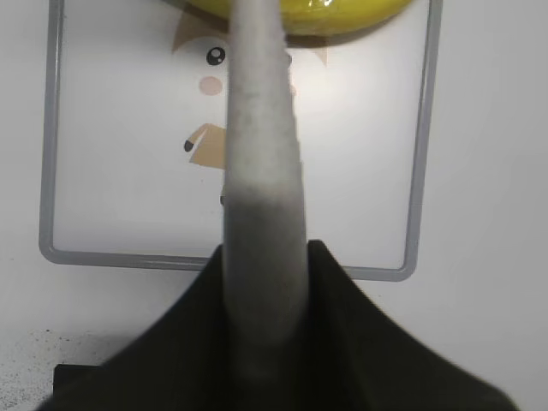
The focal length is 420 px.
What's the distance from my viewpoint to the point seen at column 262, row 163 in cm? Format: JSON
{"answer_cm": 8.8}
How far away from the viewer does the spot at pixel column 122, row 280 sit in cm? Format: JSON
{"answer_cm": 25.5}
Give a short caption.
A blurry grey bar extends over a white board with a cartoon face and a shiny yellow object at the top.
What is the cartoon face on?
The cartoon face is on a white board or tray with a grey rim.
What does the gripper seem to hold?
A long, blurry grey object
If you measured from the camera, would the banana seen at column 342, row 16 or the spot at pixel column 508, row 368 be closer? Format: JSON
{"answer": "banana seen at column 342, row 16"}
